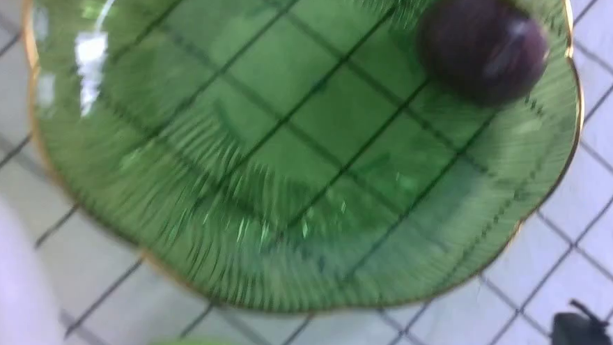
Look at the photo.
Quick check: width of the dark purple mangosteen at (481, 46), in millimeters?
65
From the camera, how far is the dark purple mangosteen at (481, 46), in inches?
11.8
